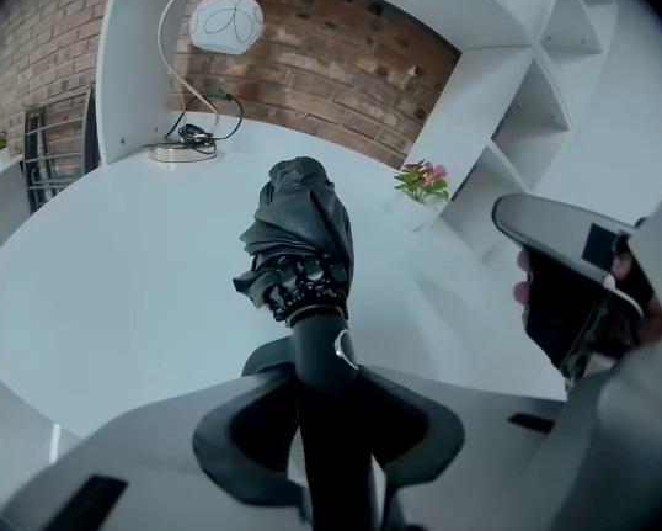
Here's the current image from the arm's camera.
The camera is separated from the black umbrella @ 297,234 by 109 mm.
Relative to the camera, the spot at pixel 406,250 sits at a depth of 348 mm.
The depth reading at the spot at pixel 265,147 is 438 mm.
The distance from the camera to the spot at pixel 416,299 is 262 mm.
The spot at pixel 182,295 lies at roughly 134 mm from the camera.
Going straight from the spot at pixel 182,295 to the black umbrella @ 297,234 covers 119 mm.
